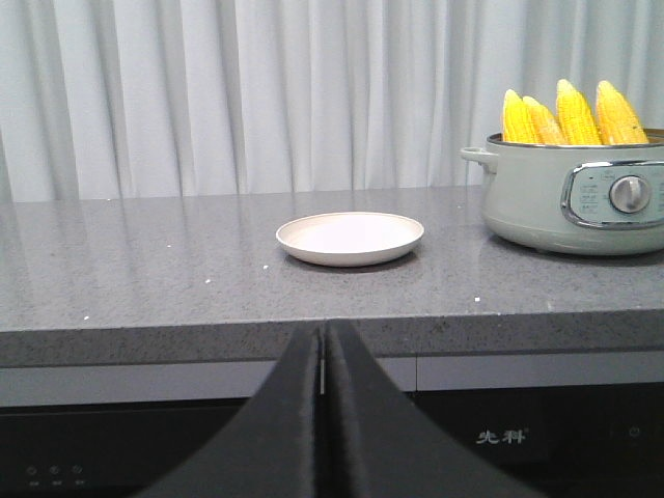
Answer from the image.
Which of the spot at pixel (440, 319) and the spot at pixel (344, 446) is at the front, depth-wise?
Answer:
The spot at pixel (344, 446) sits closer.
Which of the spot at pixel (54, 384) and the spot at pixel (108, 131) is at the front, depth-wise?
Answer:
The spot at pixel (54, 384) sits closer.
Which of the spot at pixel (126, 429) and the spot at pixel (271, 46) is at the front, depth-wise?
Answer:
The spot at pixel (126, 429) sits closer.
